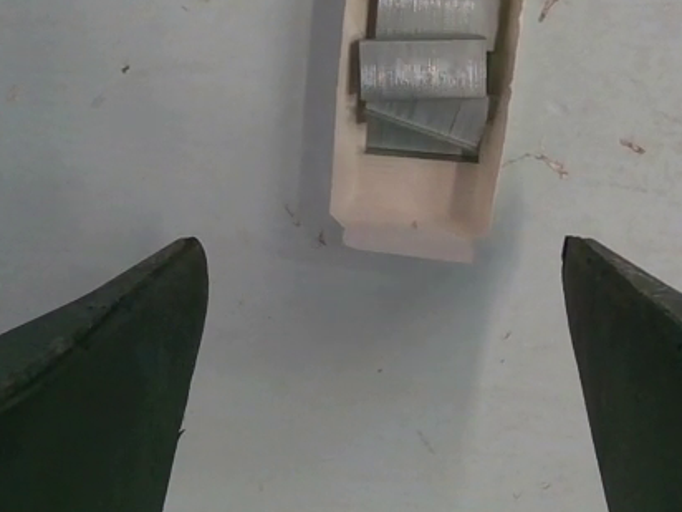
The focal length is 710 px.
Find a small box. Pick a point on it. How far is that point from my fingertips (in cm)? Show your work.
Where the fingertips would meet: at (383, 251), depth ~ 14.9 cm
Small box: at (409, 204), depth ~ 16.6 cm
Ahead = object depth - fingertip depth = 16.6 - 14.9 = 1.7 cm
Right of the fingertips ~ 0.6 cm
Down from the fingertips ~ -0.9 cm
Straight-line distance = sqrt(ahead**2 + right**2 + down**2) = sqrt(1.7**2 + 0.6**2 + (-0.9)**2) = 2.0 cm
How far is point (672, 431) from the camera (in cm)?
9.2
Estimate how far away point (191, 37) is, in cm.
16.3
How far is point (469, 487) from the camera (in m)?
0.191
